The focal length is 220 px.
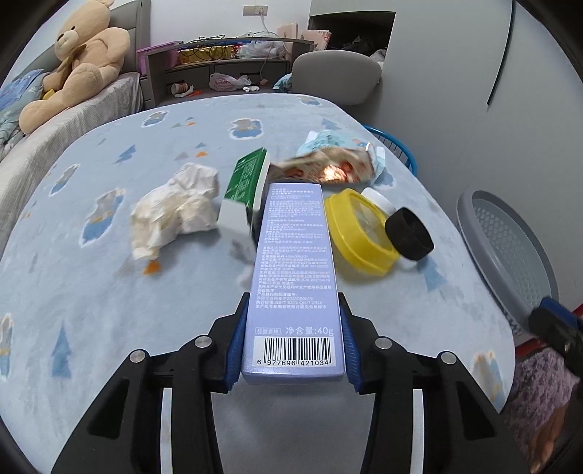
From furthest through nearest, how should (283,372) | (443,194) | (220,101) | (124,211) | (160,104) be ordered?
(160,104)
(443,194)
(220,101)
(124,211)
(283,372)

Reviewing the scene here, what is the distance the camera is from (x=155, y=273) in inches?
5.97

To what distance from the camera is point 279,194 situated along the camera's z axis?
163 millimetres

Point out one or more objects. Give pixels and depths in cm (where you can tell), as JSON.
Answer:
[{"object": "long lavender toothpaste box", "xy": [292, 270], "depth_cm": 11.7}, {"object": "white cap", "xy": [379, 199], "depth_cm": 19.5}, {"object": "cluttered shelf", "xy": [226, 62], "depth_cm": 93.6}, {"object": "yellow lid", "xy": [359, 233], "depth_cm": 14.5}, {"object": "black ring lid", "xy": [408, 233]}, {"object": "teddy bear", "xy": [80, 62]}]

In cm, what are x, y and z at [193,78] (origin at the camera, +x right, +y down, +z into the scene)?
(-57.8, -99.3, 92.8)

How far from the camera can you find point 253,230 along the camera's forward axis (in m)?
0.14

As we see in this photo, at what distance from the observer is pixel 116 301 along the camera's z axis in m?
0.13

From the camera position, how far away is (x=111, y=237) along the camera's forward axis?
0.541ft

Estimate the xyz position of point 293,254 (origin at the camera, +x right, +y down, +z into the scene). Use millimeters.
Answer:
(0, 3, 123)

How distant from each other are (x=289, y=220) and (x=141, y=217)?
115 millimetres

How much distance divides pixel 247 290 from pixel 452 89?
0.74 metres

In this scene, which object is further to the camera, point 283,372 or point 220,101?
point 220,101

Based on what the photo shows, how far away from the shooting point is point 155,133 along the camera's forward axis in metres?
0.30

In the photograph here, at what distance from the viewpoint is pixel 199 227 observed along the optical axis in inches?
6.41

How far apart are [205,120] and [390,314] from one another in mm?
401

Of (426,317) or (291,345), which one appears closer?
(291,345)

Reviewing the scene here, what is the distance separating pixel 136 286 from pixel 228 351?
11.8 centimetres

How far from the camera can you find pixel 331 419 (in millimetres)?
106
